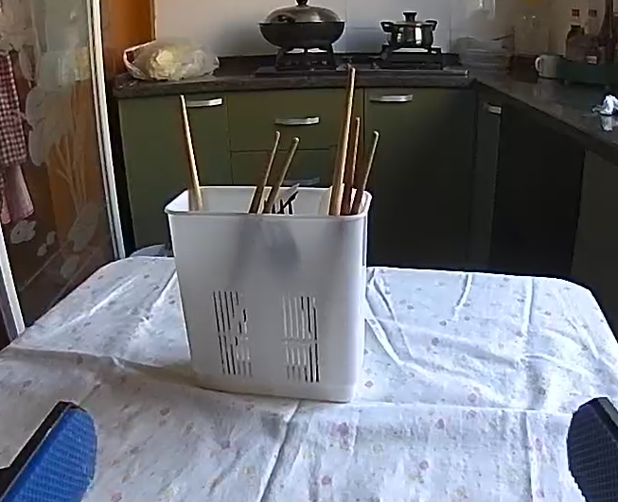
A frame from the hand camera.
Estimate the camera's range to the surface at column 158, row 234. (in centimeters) 218.5 centimeters
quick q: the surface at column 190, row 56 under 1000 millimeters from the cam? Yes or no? no
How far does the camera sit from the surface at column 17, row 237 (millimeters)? 1348 millimeters
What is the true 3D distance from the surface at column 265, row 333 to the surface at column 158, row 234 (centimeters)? 183.3 centimeters
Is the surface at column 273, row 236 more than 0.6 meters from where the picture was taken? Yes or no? no
